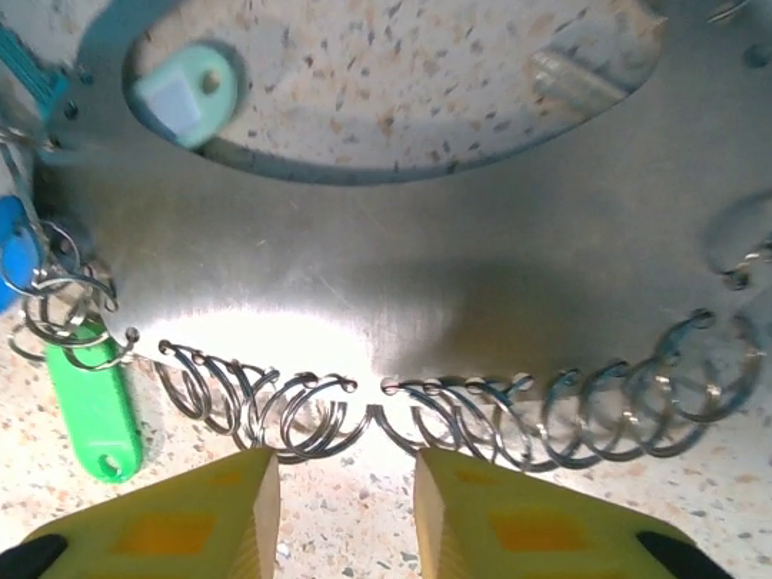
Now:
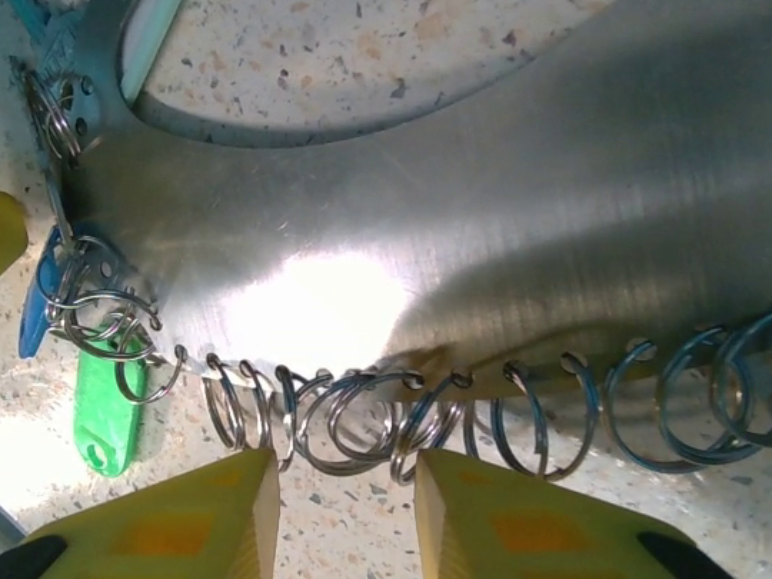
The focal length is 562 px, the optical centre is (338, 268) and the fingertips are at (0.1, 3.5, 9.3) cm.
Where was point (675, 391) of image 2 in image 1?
[592, 407]
